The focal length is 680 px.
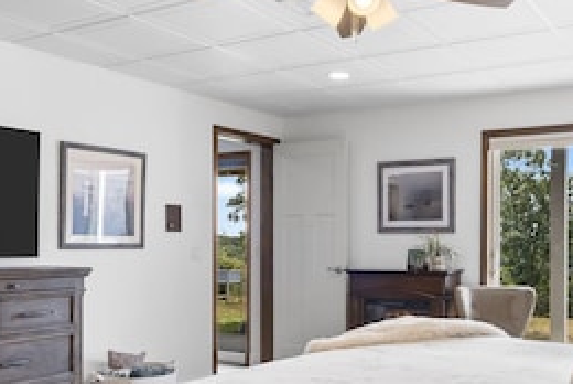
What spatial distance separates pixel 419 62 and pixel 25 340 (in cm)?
295

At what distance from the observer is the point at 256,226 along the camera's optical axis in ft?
22.1

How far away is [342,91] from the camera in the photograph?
18.0 feet

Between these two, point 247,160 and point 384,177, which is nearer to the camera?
point 384,177

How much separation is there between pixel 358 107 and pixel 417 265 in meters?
1.54

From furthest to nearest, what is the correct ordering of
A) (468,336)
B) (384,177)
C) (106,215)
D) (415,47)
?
(384,177), (106,215), (415,47), (468,336)

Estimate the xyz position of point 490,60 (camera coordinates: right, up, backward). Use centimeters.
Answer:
(137, 87, -442)

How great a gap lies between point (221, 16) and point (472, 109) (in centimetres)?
257

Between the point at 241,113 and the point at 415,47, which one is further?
the point at 241,113

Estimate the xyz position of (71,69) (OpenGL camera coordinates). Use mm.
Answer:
(-1403, 804, -4872)

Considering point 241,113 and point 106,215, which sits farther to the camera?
point 241,113

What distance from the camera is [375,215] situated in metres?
6.03

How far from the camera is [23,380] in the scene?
3.88 m

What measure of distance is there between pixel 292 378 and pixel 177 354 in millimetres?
3678

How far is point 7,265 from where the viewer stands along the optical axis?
4374 millimetres

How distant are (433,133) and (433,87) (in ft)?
2.08

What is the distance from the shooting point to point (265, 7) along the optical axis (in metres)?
3.68

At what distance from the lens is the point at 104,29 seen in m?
4.17

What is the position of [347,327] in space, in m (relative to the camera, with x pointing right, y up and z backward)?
(0.56, -1.22, -5.99)

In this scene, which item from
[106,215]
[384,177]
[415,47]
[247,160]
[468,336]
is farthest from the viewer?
[247,160]

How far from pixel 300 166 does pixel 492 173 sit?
185 cm

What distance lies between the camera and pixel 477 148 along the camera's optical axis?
5.51 m

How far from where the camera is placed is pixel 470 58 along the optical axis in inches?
173
